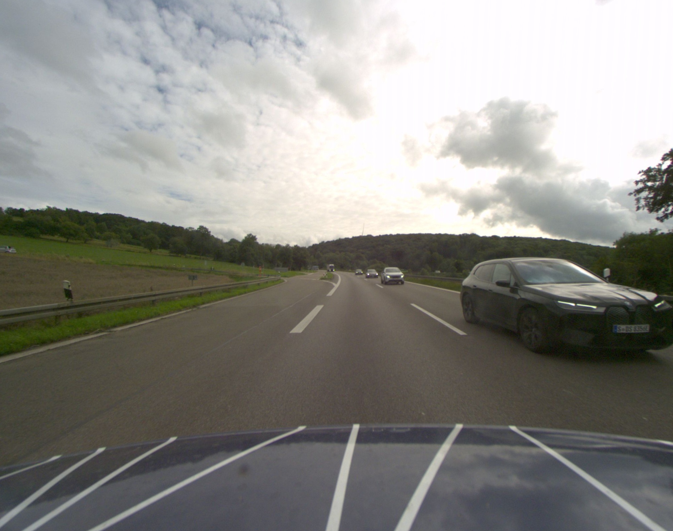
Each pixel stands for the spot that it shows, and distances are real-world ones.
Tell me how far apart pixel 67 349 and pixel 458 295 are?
972 centimetres

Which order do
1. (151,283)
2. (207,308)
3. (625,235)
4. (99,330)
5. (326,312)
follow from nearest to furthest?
(99,330)
(326,312)
(207,308)
(151,283)
(625,235)

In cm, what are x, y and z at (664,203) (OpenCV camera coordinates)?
(5228, -992, 4515)

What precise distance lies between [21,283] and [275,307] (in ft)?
97.4

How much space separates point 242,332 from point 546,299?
25.5 feet

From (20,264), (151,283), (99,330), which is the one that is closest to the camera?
(99,330)

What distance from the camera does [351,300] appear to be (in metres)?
16.0

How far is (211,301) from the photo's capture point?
15.5 m

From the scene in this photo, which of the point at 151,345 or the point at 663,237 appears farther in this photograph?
the point at 663,237

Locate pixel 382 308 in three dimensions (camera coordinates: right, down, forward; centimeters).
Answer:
(196, 180, 1249)

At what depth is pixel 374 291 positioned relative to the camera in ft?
69.7

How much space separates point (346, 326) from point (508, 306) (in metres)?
4.33

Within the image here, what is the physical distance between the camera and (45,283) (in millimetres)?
30427

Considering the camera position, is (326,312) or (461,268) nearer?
(461,268)

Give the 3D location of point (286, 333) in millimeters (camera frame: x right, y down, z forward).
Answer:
(-1329, 1844, 8340)

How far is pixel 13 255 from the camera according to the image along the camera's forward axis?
54.7 meters

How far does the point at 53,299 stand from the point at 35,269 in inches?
990

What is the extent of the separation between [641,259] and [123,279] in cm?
6869

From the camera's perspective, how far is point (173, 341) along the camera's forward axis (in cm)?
769

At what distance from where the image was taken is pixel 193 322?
10379mm

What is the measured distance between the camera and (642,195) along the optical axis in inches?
1835

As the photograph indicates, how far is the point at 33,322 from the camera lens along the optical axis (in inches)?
292

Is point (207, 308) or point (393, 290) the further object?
point (393, 290)
